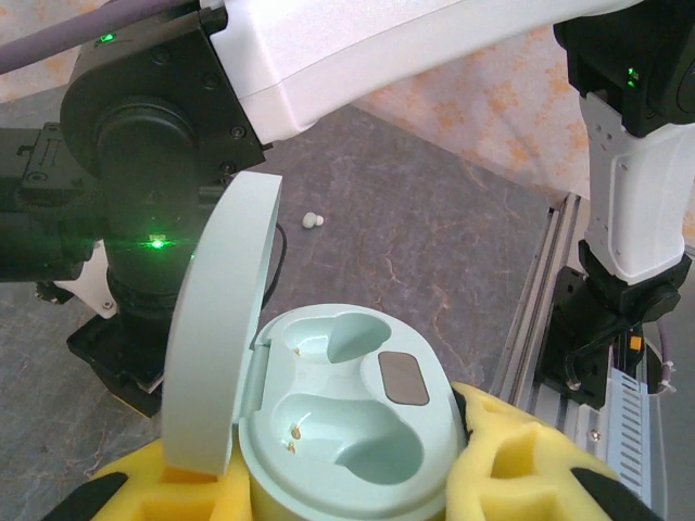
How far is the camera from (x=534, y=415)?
0.412 metres

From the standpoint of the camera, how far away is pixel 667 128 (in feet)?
0.807

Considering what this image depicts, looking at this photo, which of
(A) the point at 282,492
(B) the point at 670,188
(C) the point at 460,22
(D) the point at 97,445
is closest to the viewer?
(A) the point at 282,492

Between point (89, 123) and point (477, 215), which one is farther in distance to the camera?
point (477, 215)

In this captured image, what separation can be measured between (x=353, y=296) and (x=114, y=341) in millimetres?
252

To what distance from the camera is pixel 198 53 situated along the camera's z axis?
0.463 feet

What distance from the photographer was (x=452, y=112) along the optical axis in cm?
74.8

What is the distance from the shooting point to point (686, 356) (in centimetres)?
51.4

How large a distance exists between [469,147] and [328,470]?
30.64 inches

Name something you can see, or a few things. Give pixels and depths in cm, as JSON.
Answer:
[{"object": "small white earbud", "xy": [313, 220], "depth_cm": 51.8}, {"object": "mint charging case", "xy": [358, 424], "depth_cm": 7.7}]

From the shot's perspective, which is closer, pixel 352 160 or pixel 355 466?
pixel 355 466

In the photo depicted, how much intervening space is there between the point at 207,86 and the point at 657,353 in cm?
57.6

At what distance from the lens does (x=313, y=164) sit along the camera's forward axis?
2.025 feet

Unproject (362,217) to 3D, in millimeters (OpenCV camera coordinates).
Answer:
(26, -57, 558)

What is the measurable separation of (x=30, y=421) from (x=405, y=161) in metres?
0.567

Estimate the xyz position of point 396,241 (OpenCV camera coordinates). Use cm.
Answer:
(6.9, -2.5, 54.0)

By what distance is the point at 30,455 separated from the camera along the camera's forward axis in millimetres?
298

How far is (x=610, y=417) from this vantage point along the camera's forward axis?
0.428 metres
